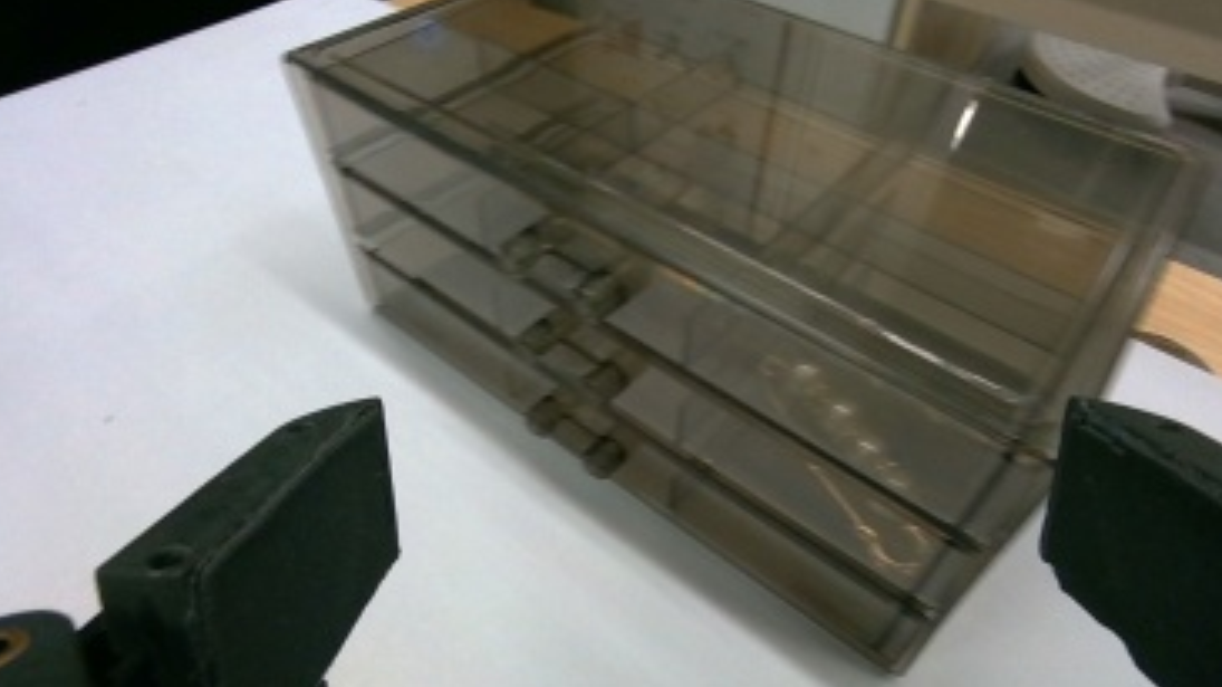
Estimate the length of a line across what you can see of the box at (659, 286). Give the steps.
True size: about 16.2 cm
Edge pixels: (555, 438), (836, 30)
Apparent size = sqrt((836 - 555)^2 + (438 - 30)^2) = 495 px
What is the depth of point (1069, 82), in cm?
148.8
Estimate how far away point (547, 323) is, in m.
0.212
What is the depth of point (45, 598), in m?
0.212
